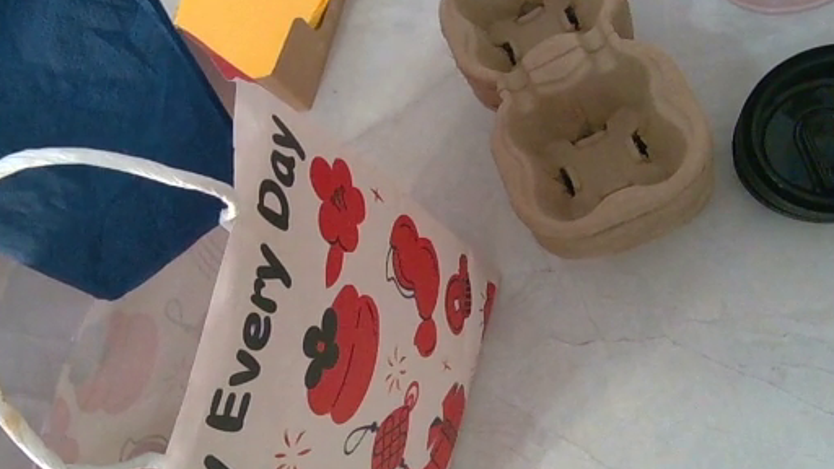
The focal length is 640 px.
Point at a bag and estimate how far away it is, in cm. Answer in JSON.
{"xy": [333, 414], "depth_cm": 26.2}
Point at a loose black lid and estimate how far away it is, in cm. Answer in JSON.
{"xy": [823, 134], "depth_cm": 34.1}
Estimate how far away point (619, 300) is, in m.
0.40
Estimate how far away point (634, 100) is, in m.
0.37
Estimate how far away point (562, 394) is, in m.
0.40
